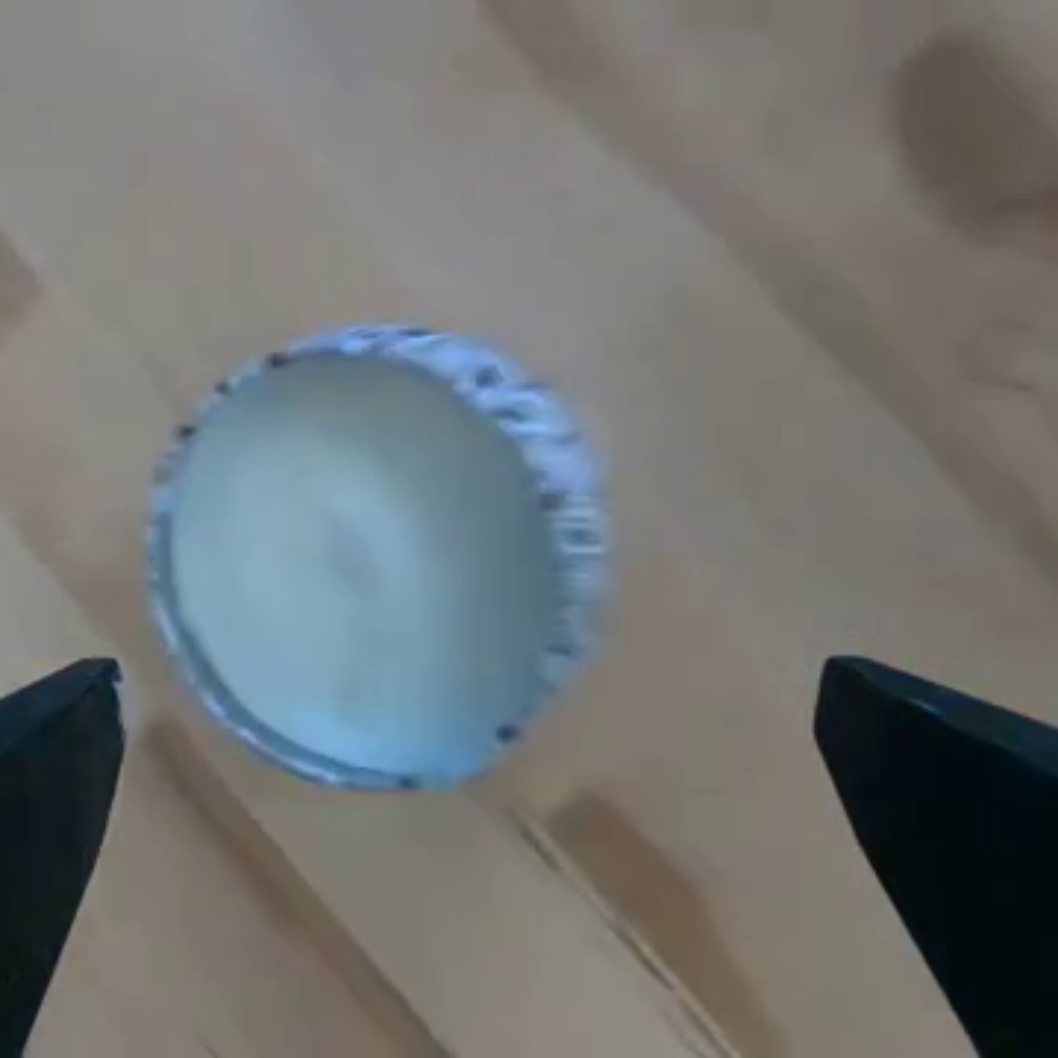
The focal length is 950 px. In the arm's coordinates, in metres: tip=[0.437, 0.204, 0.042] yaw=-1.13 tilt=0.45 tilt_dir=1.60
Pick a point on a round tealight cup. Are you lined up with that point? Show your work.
Round tealight cup: pixel (377, 574)
Where the gripper would land: (526, 655)
Error right in the image ~ -0.022 m
Error up in the image ~ 0.008 m
Image right, in the arm's axes = (cos(yaw), sin(yaw)) = (cos(-1.13), sin(-1.13)) = (0.427, -0.904)
Image up, in the arm's axes = (-sin(yaw), cos(yaw)) = (0.904, 0.427)
Move = error right * image right + error up * image up = -0.022 * (0.427, -0.904) + 0.008 * (0.904, 0.427) = (-0.002, 0.023) m
Goal = tip + move = (0.437, 0.204) + (-0.002, 0.023) = (0.435, 0.227) m
Distance to move = sqrt((-0.002)**2 + 0.023**2) = 0.023 m
Lined up (within 0.02 m)? 0.023 >= 0.02, so no
